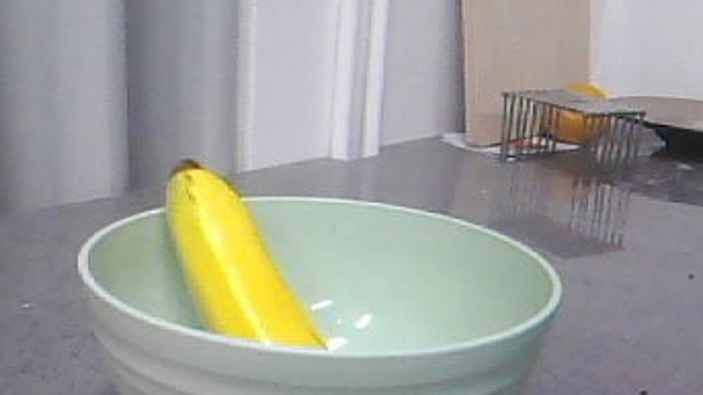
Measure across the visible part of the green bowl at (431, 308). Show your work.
Physical size ≈ 16.1 cm
Edge pixels: (105, 354), (535, 354)
Size in pixels = 535 - 105 = 430 px
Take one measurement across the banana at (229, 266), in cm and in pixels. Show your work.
Physical size ≈ 3.8 cm
Edge pixels: (190, 289), (263, 248)
Size in pixels = sqrt((263 - 190)^2 + (289 - 248)^2) = 84 px
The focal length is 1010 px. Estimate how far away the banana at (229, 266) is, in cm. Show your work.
Distance from the camera = focal length * physical size / size in pixels = 1010 * 3.8 / 84 = 45.7 cm
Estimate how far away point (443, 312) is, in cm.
49.9
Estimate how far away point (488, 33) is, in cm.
114.6
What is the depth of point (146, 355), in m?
0.35
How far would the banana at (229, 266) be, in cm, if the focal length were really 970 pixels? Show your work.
Distance from the camera = focal length * physical size / size in pixels = 970 * 3.8 / 84 = 43.9 cm
